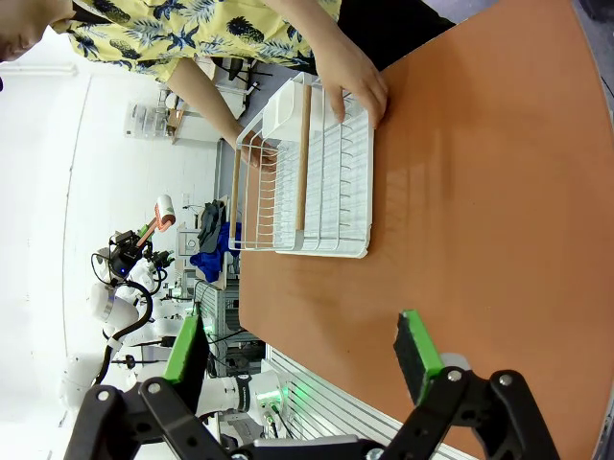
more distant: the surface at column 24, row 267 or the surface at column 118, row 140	surface at column 118, row 140
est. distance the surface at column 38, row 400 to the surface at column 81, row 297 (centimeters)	138
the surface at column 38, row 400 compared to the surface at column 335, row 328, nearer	surface at column 335, row 328
